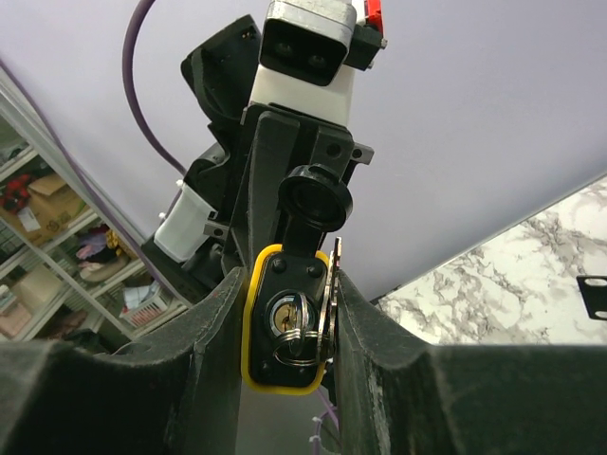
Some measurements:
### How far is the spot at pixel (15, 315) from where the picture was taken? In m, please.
1.948m.

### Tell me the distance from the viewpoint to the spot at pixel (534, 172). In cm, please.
77.6cm.

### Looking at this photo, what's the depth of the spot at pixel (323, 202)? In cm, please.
12.2cm.

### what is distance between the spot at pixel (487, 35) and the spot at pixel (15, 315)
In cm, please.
240.4cm.

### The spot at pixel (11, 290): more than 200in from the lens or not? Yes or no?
No.

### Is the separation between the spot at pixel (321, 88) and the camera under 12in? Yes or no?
Yes.

